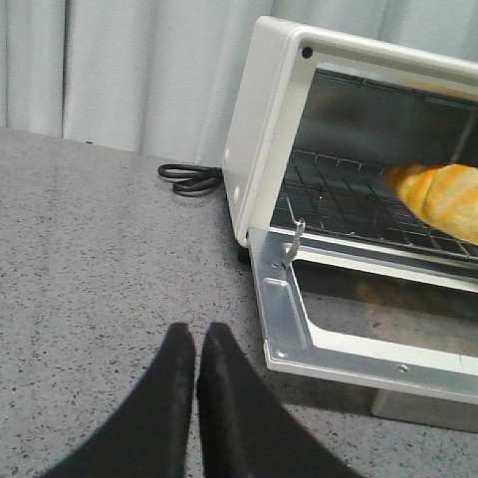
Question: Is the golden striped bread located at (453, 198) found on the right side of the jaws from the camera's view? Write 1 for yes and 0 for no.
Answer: 1

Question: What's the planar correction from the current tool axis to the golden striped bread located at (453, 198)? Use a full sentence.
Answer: The gripper should go 204 millimeters to the right and 50 millimeters down.

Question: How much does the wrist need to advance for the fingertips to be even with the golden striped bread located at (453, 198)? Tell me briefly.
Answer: 273 millimeters.

